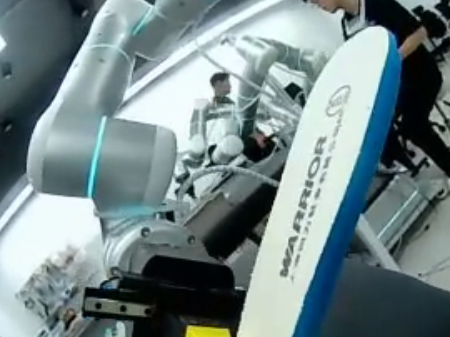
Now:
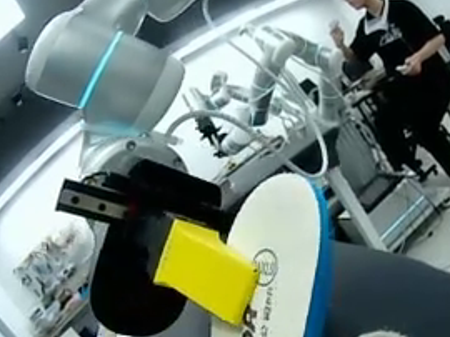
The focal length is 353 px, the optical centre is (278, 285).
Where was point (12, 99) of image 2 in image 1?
[1, 124]
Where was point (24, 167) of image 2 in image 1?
[18, 191]
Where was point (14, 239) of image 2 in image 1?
[13, 263]
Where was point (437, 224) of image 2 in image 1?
[433, 217]
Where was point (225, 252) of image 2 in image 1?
moved
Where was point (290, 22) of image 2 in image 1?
[270, 27]
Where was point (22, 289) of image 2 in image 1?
[26, 312]
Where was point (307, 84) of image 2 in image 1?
[292, 88]
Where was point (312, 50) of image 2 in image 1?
[294, 55]
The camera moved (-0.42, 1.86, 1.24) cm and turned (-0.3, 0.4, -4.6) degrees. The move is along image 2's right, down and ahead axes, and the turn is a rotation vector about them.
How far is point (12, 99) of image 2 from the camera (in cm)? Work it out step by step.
Match in image 1: (1, 124)
Lens distortion: too large to triangulate
Estimated depth: about 293.2 cm
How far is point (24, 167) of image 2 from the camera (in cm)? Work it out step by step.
Match in image 1: (18, 191)
Lens distortion: too large to triangulate
Estimated depth: about 350.4 cm
